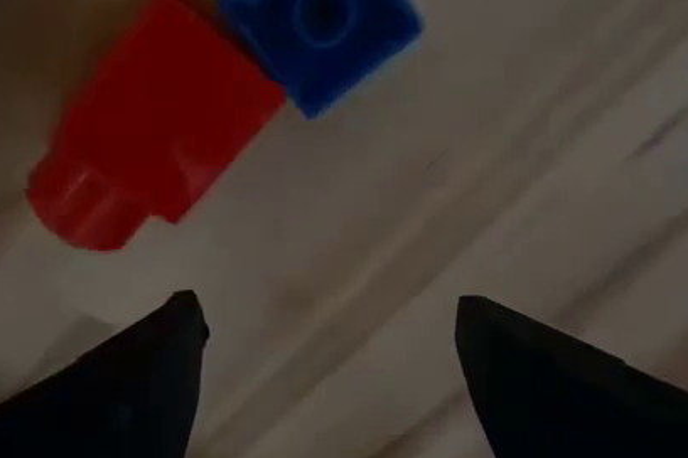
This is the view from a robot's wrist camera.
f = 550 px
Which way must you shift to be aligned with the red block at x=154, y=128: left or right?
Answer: left
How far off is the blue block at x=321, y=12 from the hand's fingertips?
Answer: ~6cm
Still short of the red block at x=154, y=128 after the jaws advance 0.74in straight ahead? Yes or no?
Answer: no
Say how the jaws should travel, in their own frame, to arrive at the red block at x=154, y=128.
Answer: left by 4cm; up by 4cm; forward by 1cm
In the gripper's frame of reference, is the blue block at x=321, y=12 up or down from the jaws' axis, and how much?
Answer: up by 6cm
